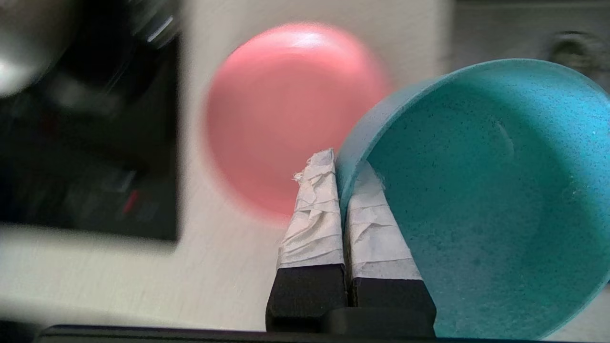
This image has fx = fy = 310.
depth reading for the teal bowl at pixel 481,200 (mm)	185
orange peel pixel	no orange peel in this image
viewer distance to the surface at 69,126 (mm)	379
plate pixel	286,115
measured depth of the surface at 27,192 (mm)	399
